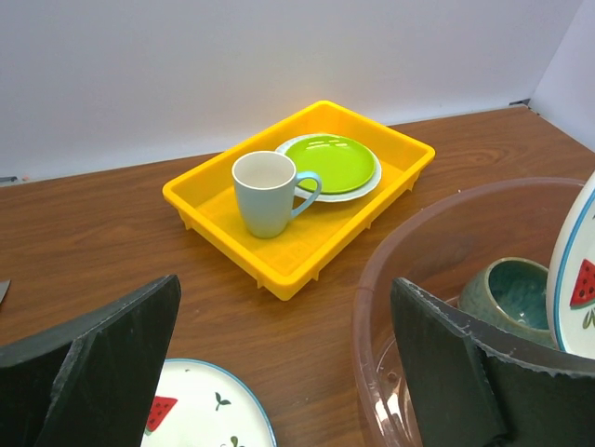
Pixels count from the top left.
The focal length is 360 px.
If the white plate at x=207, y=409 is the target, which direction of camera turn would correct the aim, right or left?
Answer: Left
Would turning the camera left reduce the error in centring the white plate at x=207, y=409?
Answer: Yes
